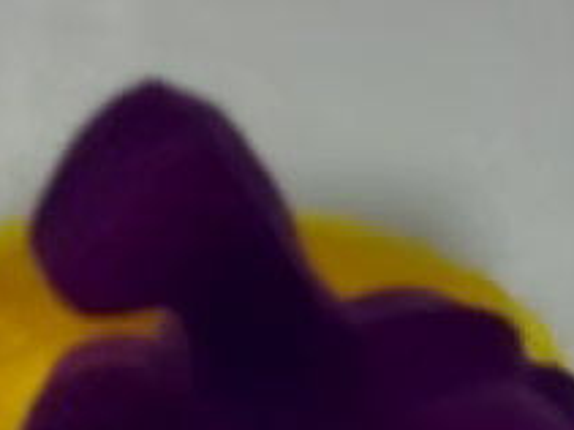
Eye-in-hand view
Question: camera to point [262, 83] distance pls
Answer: Roughly 37.8 cm from the viewpoint.

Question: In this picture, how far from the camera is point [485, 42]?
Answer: Estimated at 39.5 cm.

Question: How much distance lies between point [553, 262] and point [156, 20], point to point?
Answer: I'd say 16.9 cm.

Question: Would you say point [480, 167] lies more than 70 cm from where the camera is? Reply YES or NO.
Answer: NO

